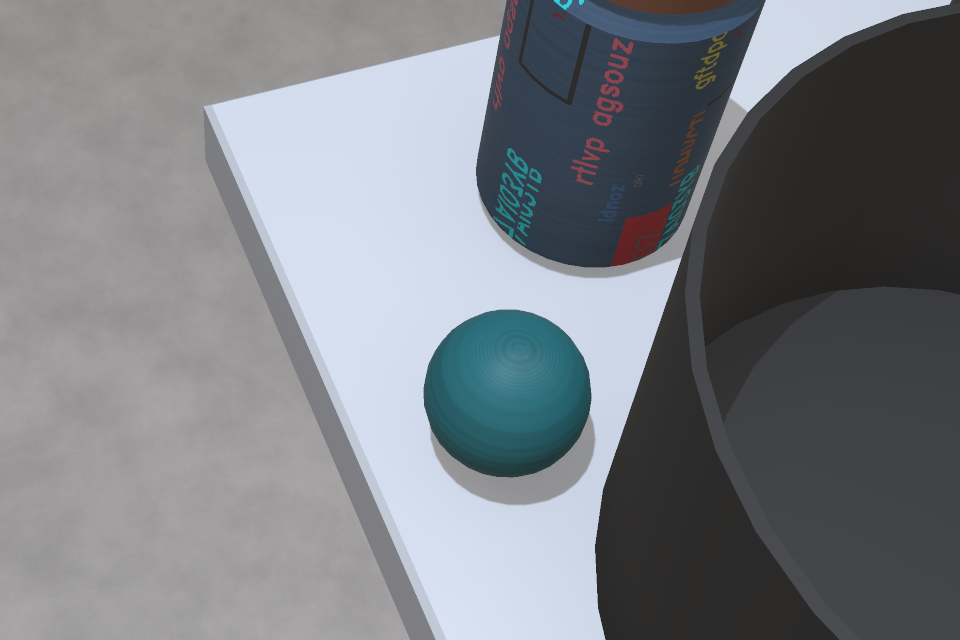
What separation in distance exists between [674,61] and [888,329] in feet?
0.393

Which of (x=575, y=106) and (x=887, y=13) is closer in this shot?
(x=575, y=106)

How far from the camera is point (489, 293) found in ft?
1.461

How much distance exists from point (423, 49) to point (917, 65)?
1.134 meters

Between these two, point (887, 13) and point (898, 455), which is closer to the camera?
point (898, 455)

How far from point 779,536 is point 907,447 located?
0.048 metres

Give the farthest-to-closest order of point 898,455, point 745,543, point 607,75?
point 898,455 > point 607,75 > point 745,543

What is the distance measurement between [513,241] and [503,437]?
8.9 centimetres

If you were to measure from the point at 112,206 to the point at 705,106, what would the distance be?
1.011 m

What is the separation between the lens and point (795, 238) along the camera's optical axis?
1.378 feet

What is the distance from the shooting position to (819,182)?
40.1 cm

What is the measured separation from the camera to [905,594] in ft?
1.327

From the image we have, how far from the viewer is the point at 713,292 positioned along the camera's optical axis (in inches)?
16.05

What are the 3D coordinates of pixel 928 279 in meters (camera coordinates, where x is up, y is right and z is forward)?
(0.012, 0.129, 0.456)

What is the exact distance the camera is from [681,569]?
0.324 meters

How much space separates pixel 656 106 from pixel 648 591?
121mm

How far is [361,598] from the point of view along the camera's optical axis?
3.846 ft

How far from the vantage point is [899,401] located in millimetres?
437

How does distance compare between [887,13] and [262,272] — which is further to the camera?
[887,13]

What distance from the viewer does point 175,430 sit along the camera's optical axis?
123.0cm

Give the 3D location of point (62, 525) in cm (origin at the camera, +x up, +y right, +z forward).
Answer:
(-15.3, -31.1, 117.6)

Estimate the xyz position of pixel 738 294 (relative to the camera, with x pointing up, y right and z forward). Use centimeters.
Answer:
(0.7, 7.0, 42.6)

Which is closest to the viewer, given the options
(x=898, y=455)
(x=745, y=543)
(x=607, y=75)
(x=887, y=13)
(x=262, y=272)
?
(x=745, y=543)
